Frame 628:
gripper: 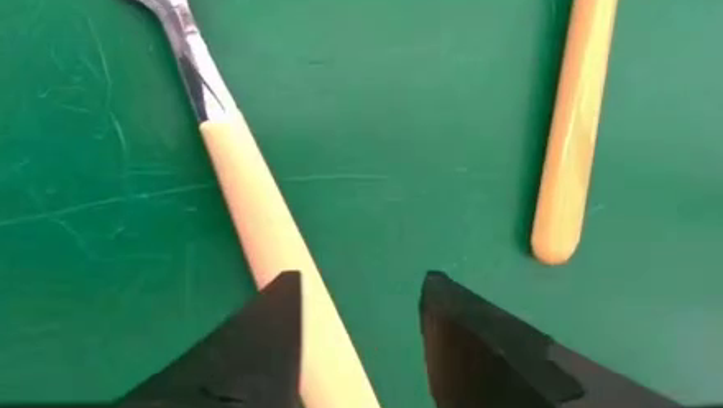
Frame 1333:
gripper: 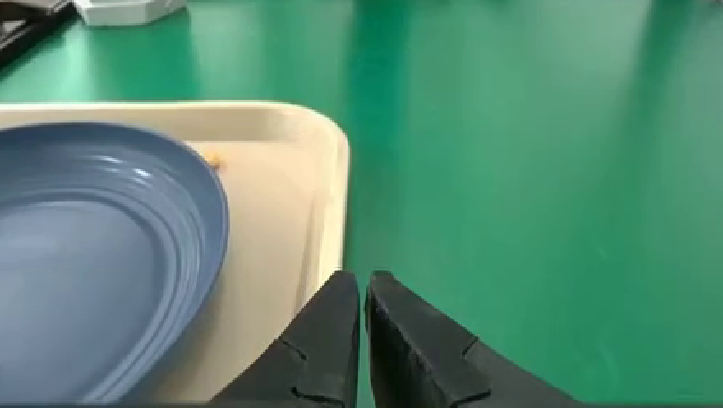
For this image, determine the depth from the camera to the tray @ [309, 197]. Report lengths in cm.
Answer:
Roughly 30.7 cm
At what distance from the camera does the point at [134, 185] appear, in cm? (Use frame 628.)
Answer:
Roughly 11.4 cm
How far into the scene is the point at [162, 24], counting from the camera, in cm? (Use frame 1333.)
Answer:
Roughly 59.3 cm
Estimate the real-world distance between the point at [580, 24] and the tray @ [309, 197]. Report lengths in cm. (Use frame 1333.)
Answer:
Roughly 38.7 cm
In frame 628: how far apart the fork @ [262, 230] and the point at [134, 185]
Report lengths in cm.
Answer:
Roughly 3.1 cm
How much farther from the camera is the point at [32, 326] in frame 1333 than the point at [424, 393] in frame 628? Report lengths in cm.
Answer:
4.7 cm
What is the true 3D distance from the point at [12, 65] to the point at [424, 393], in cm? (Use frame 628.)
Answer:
Roughly 14.5 cm
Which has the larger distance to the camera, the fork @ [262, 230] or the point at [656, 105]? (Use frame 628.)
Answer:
The point at [656, 105]
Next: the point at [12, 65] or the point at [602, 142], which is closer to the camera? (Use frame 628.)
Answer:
The point at [12, 65]
